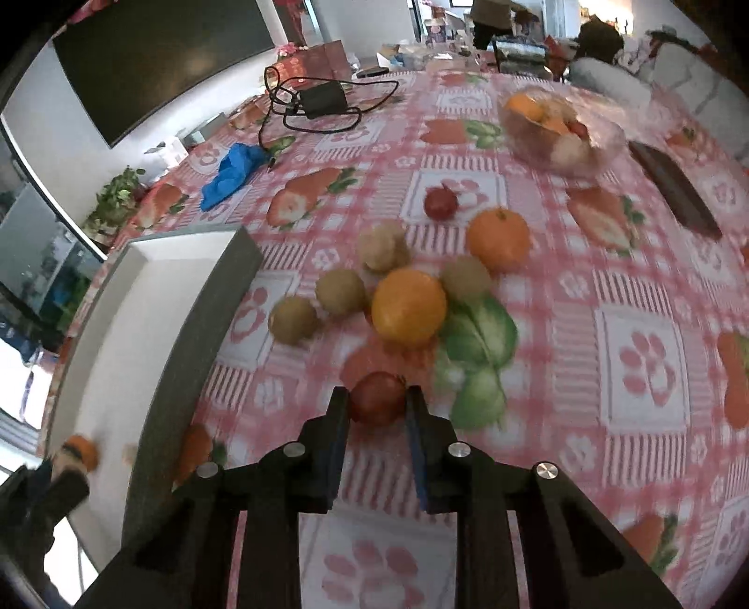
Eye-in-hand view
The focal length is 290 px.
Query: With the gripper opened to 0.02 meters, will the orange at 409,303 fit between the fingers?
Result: no
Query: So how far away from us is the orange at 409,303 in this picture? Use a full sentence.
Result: Seen from the camera, the orange at 409,303 lies at a depth of 5.0 inches.
